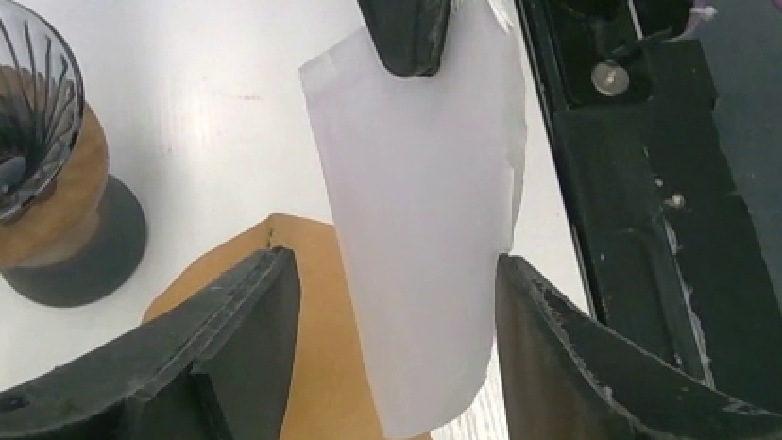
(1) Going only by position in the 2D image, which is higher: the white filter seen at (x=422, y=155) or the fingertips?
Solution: The white filter seen at (x=422, y=155).
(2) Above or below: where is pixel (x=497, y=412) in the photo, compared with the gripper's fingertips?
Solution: Below.
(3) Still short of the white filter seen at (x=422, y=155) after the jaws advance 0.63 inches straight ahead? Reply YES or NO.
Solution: YES.
